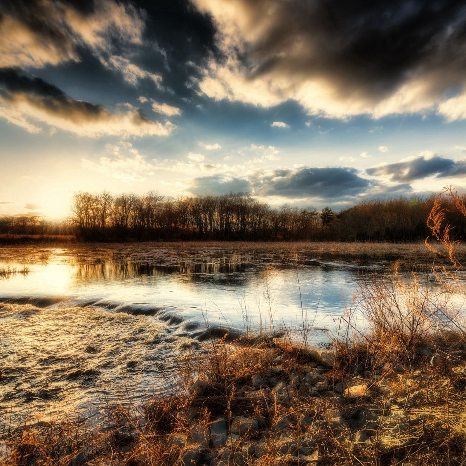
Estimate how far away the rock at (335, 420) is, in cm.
285.7
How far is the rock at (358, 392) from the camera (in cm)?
345.0
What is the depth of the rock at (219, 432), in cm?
303.7
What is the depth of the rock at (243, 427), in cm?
301.2
